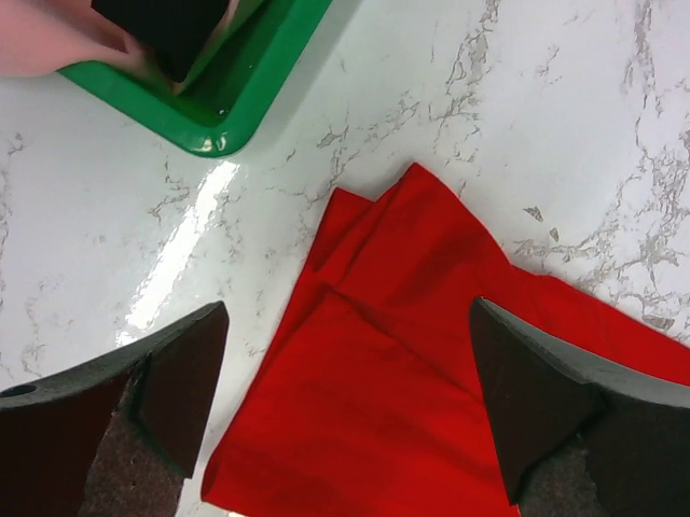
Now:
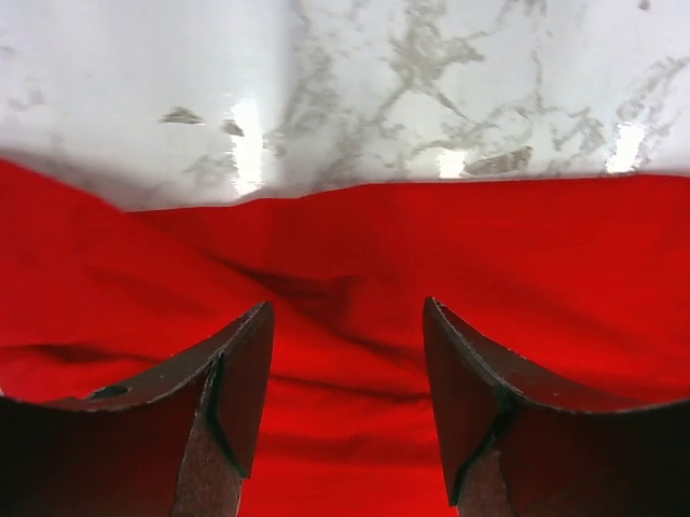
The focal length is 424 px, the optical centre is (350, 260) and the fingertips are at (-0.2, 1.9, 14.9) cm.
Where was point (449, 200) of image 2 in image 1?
[629, 329]
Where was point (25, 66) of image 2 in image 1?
[478, 141]
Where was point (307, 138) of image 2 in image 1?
[584, 259]
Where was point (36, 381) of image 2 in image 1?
[339, 329]
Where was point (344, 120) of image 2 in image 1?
[606, 260]
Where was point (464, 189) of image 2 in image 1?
[638, 326]
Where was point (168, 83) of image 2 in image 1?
[541, 193]
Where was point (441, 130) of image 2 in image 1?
[643, 290]
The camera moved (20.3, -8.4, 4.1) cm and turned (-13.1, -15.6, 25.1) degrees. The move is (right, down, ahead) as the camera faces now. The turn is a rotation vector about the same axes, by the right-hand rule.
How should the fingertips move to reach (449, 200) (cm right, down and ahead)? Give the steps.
In image 1: (629, 329)
Lens distortion: small
Corrected for the turn = (629, 329) rotated by (13.1, 15.6, -25.1) degrees = (825, 46)
Parallax in x = 825 - 449 = 376 px
Pixels from centre = 825 - 350 = 475 px
Depth = (focal length * move right - pixels from centre * move ahead) / parallax = (424 * 20.3 - 475 * 4.1) / 376 = (8607.2 - 1947.5) / 376 = 6659.7 / 376 = 17.7 cm
Right of the camera = (x - centre x) * depth / focal length = (449 - 350) * 17.7 / 424 = 4.1 cm
Down from the camera = (y - centre y) * depth / focal length = (200 - 260) * 17.7 / 424 = -2.5 cm
From the fingertips = (right, down, depth) - fingertips = (4.1, -2.5, 17.7) - (-0.2, 1.9, 14.9) = (4.3, -4.4, 2.8) cm
Between the fingers? no
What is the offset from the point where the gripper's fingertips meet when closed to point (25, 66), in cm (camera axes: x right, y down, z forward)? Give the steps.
In image 1: (478, 141)
Lens distortion: small
Corrected for the turn = (478, 141) rotated by (13.1, 15.6, -25.1) degrees = (534, -78)
Parallax in x = 534 - 25 = 509 px
Pixels from centre = 534 - 350 = 184 px
Depth = (focal length * move right - pixels from centre * move ahead) / parallax = (424 * 20.3 - 184 * 4.1) / 509 = (8607.2 - 754.4) / 509 = 7852.8 / 509 = 15.4 cm
Right of the camera ≈ -12.0 cm
Down from the camera ≈ -7.2 cm
From the fingertips = (right, down, depth) - fingertips = (-12.0, -7.2, 15.4) - (-0.2, 1.9, 14.9) = (-11.8, -9.1, 0.5) cm
Between the fingers? no
